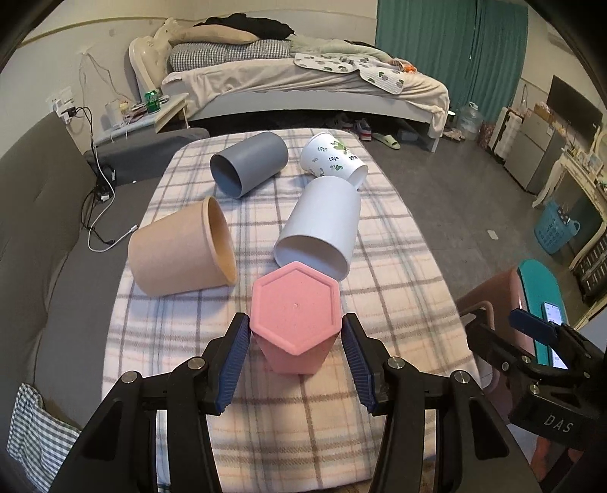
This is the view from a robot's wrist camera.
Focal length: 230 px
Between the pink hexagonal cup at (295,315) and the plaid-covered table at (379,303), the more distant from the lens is the plaid-covered table.
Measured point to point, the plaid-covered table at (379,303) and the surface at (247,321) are 0.154 m apart.
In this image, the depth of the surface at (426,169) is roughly 1.326 m.
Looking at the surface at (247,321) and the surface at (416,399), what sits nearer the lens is the surface at (416,399).
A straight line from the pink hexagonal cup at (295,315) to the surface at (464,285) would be 1.001 m long.
